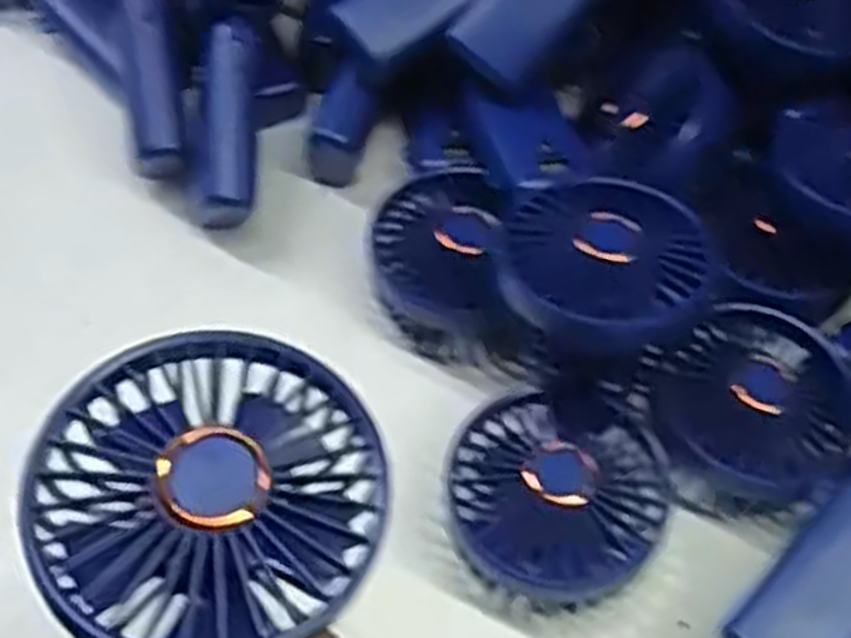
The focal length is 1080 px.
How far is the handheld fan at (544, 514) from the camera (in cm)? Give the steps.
Edges: (446, 500), (671, 500)
True span ≈ 8.9 cm
Apparent span = 671 − 446 = 225 px
Depth = focal length × true span ÷ apparent span = 1080 × 8.9 ÷ 225 = 42.7 cm
